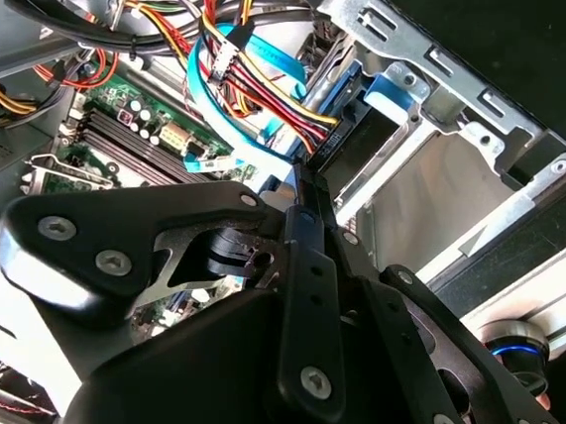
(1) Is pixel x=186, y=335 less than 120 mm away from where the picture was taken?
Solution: Yep
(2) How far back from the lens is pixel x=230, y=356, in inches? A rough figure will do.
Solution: 3
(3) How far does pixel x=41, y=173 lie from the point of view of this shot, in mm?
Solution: 334
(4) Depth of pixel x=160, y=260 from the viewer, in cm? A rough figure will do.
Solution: 10
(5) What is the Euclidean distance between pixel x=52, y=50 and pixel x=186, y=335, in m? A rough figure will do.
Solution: 0.26
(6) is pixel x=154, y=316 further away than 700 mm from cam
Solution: Nope
